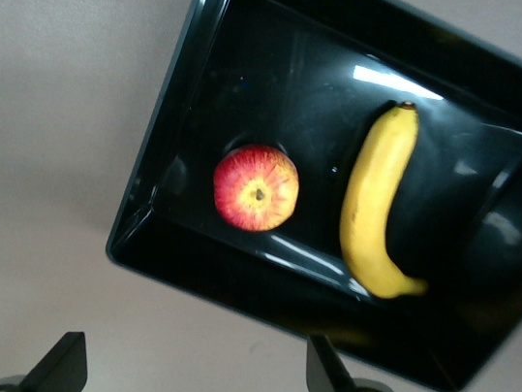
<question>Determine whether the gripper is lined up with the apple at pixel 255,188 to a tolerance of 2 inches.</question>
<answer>No.</answer>
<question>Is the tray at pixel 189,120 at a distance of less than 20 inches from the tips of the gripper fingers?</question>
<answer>Yes.</answer>
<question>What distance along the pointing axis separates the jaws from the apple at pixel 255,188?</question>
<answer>Roughly 5.6 inches.</answer>
